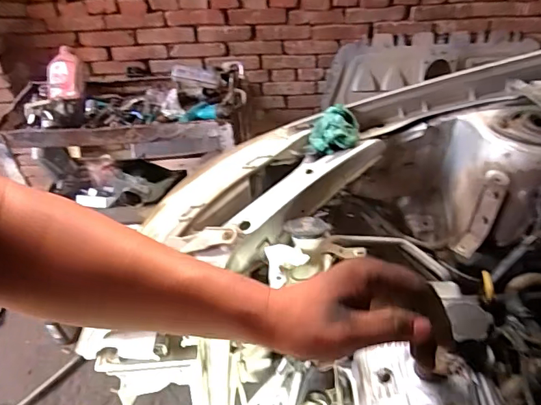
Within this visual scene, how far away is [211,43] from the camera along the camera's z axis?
200.0cm

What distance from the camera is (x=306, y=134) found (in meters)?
0.782

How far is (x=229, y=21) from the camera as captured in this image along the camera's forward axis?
6.405 ft

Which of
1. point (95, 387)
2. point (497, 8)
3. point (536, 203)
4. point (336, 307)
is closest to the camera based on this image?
point (336, 307)

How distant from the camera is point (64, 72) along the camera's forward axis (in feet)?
5.539

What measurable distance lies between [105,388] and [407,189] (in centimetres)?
131.4

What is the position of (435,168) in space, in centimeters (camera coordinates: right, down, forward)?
(28.6, -5.8, 80.0)

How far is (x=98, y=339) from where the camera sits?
712mm

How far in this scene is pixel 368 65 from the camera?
6.637 feet

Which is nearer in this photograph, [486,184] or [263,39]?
[486,184]

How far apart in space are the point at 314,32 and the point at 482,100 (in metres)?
1.333

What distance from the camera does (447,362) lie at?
1.574ft

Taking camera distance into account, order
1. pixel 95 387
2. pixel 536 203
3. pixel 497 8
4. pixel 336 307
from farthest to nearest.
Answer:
pixel 497 8
pixel 95 387
pixel 536 203
pixel 336 307

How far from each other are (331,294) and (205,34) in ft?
5.997

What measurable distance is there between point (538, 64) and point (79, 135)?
49.92 inches

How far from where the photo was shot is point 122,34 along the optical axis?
198.5cm

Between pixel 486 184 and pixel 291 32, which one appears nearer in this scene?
pixel 486 184

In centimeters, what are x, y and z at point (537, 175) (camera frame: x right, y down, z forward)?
(37.9, -3.9, 64.9)

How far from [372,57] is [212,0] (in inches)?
27.24

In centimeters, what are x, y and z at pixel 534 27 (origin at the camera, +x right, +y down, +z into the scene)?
(108.3, -71.7, 189.3)

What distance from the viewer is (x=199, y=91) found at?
1.689 meters

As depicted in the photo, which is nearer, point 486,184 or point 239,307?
point 239,307

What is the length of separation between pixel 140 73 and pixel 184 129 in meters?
0.753
